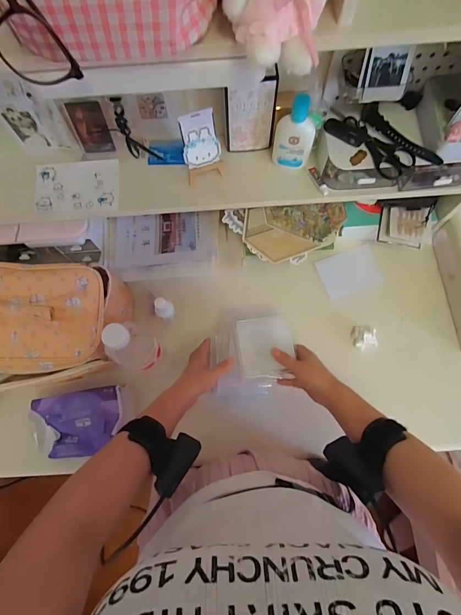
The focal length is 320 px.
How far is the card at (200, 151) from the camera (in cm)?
52.2
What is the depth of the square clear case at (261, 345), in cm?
54.4
